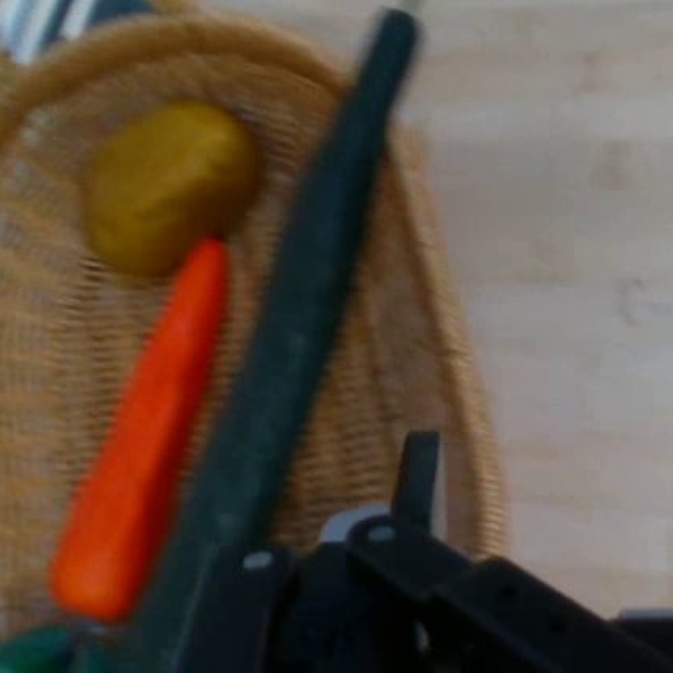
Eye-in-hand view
To grasp the red-orange vegetable seen at column 140, row 434, the gripper must open about 1.3 in.
Along the camera's viewing axis, the red-orange vegetable seen at column 140, row 434 is 16.4 in out.
Tip to tip, the red-orange vegetable seen at column 140, row 434 measures about 6.8 in.
